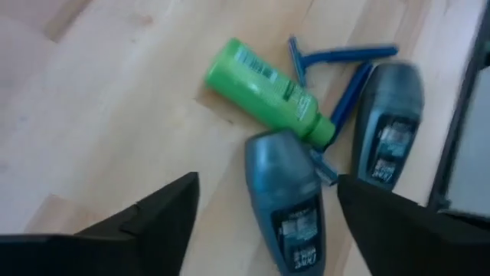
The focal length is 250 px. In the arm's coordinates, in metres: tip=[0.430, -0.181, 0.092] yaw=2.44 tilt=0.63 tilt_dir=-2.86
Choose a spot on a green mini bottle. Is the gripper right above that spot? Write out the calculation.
Green mini bottle: at (264, 83)
Going straight down, the gripper lands at: (223, 183)
Error right in the image ≈ 0.016 m
Error up in the image ≈ 0.065 m
Image right, in the arm's axes = (cos(yaw), sin(yaw)) = (cos(2.44), sin(2.44)) = (-0.764, 0.645)
Image up, in the arm's axes = (-sin(yaw), cos(yaw)) = (-0.645, -0.764)
Move = error right · image right + error up · image up = 0.016 · (-0.764, 0.645) + 0.065 · (-0.645, -0.764) = (-0.054, -0.039) m
Target = tip + move = (0.430, -0.181) + (-0.054, -0.039) = (0.376, -0.220) m
Length of the move = √((-0.054)² + (-0.039)²) = 0.067 m
Lined up (within 0.02 m)? 0.067 ≥ 0.02, so no
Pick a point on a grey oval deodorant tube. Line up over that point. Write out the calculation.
Grey oval deodorant tube: at (285, 201)
Going straight down, the gripper lands at: (223, 183)
Error right in the image ≈ 0.026 m
Error up in the image ≈ -0.011 m
Image right, in the arm's axes = (cos(yaw), sin(yaw)) = (cos(2.44), sin(2.44)) = (-0.764, 0.645)
Image up, in the arm's axes = (-sin(yaw), cos(yaw)) = (-0.645, -0.764)
Move = error right · image right + error up · image up = 0.026 · (-0.764, 0.645) + (-0.011) · (-0.645, -0.764) = (-0.013, 0.025) m
Target = tip + move = (0.430, -0.181) + (-0.013, 0.025) = (0.417, -0.156) m
Length of the move = √((-0.013)² + 0.025²) = 0.028 m
Lined up before the move (within 0.02 m)? 0.028 ≥ 0.02, so no
